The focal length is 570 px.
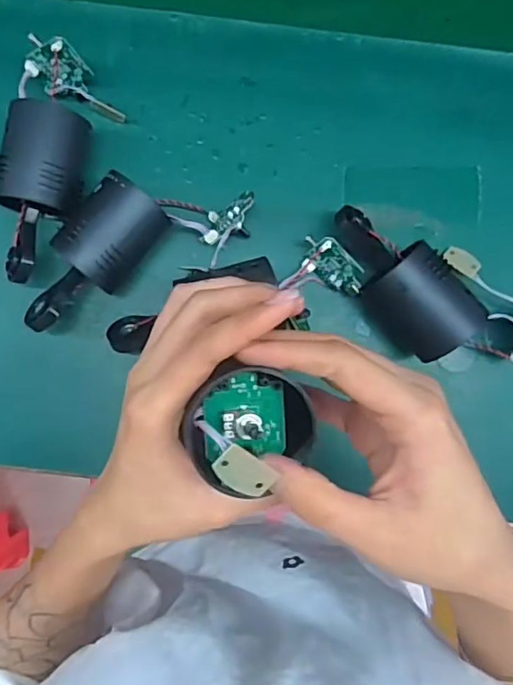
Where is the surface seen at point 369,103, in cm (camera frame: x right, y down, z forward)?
(8.3, -17.8, 42.1)

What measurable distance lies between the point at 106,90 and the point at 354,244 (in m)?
0.211

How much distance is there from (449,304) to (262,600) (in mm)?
215

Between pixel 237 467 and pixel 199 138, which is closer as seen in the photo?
pixel 237 467

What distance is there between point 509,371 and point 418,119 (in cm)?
19.8

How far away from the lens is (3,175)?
0.350 meters

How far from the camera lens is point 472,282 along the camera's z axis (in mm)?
416

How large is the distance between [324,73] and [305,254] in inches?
5.37

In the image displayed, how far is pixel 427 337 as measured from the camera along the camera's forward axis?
0.381m

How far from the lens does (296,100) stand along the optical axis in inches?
16.44

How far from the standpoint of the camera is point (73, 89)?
391mm

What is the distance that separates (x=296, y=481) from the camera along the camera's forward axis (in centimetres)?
22.2

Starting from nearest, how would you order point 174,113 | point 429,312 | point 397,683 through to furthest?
point 397,683
point 429,312
point 174,113

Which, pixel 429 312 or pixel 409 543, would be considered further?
pixel 429 312

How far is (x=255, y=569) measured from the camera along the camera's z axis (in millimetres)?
377

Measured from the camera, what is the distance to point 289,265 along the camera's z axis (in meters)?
0.415

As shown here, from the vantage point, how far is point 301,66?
41.8 cm

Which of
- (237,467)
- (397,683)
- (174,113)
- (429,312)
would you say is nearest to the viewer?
(237,467)

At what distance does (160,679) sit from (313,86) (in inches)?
15.27

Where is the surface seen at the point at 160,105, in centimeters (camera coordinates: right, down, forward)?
(-7.1, -17.5, 40.9)

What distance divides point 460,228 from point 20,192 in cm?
31.3

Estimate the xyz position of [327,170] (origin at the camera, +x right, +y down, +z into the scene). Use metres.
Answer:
(0.052, -0.127, 0.417)

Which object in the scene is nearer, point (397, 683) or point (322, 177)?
point (397, 683)
